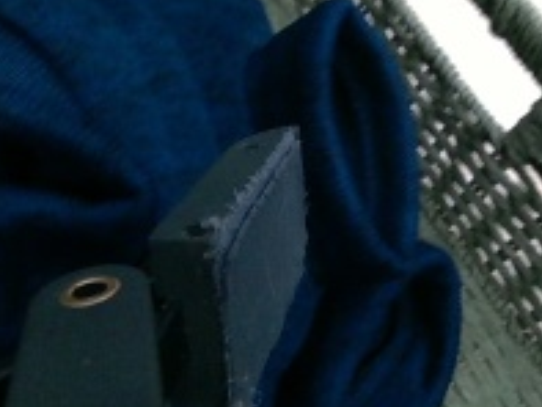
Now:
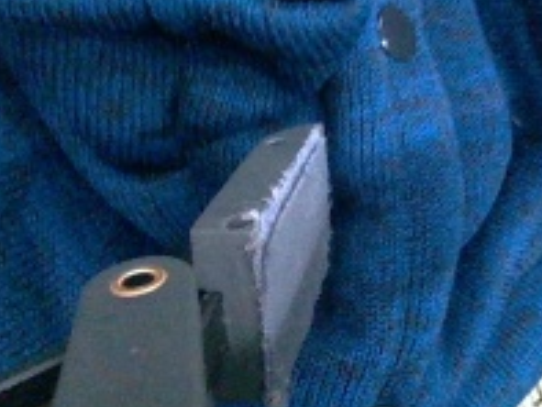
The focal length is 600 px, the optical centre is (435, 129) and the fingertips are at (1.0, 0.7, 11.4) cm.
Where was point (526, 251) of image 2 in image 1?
[353, 381]
